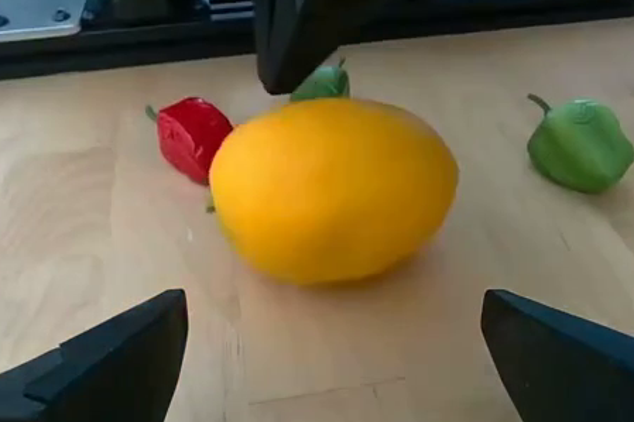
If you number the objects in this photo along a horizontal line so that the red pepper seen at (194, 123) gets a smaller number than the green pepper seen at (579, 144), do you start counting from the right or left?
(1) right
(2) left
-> 2
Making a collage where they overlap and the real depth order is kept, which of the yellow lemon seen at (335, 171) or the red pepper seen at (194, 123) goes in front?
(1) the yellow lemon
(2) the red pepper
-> 1
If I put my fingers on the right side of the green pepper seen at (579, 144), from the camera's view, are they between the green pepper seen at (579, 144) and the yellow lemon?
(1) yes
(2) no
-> 2
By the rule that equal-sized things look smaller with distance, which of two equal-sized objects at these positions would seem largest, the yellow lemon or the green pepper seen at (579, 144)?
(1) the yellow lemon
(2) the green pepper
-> 1
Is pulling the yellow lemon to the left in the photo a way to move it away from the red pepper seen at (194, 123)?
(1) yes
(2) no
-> 2
